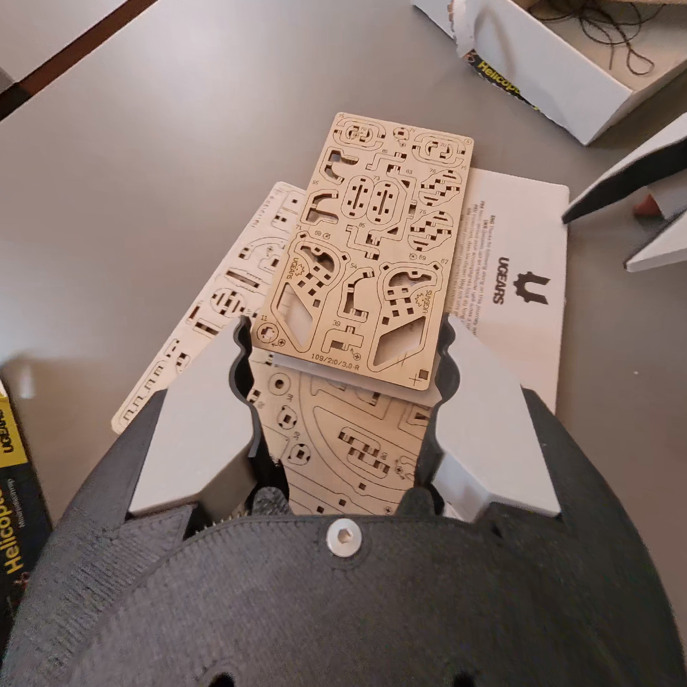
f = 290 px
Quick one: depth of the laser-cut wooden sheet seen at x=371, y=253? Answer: About 15.9 cm.
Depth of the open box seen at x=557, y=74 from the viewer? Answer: About 16.8 cm.
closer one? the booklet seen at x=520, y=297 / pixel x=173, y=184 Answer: The booklet seen at x=520, y=297.
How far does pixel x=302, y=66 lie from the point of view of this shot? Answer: About 20.5 cm.
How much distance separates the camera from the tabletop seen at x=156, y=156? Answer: About 19.5 cm.
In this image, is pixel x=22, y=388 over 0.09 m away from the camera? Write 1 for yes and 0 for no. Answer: 1
